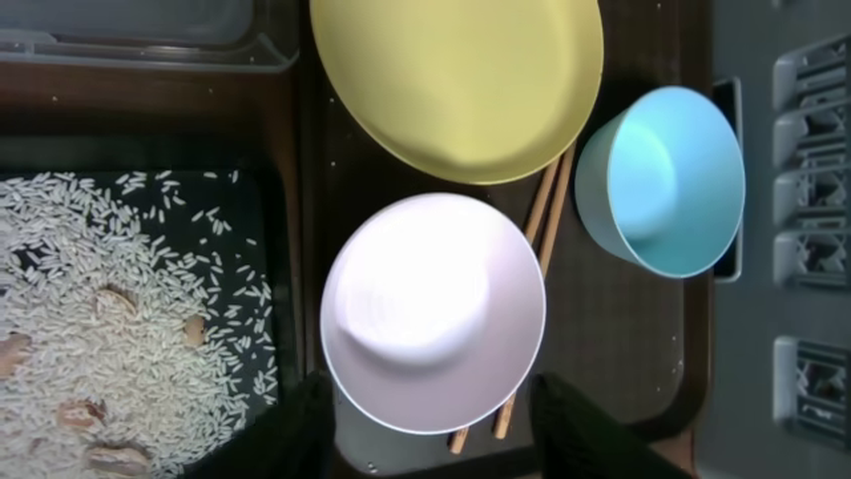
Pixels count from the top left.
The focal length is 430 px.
The left-right offset of the rice at 92,293 with respect to the end effector is 156 millimeters left.
In the photo, the black tray at 270,200 is found to the left of the gripper.
